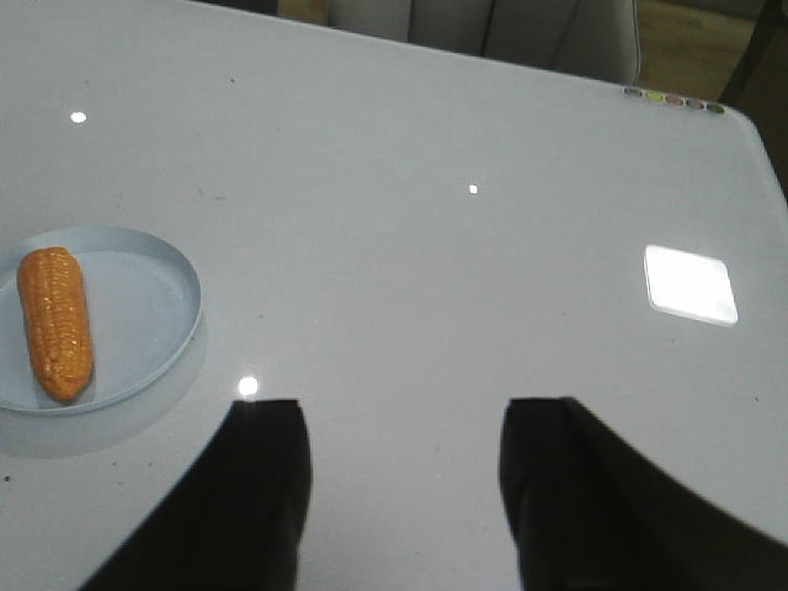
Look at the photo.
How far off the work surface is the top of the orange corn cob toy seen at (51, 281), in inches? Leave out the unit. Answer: 1.8
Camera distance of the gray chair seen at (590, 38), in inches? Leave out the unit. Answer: 35.9
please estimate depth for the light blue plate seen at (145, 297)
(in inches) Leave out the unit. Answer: 20.1
